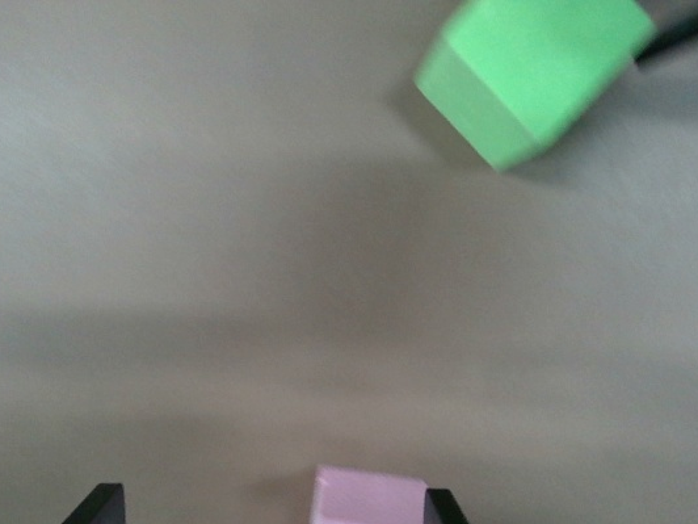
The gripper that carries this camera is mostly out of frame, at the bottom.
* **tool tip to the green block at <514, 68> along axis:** 2.0 inches
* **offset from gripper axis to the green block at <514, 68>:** right: 3.6 inches, up: 6.2 inches
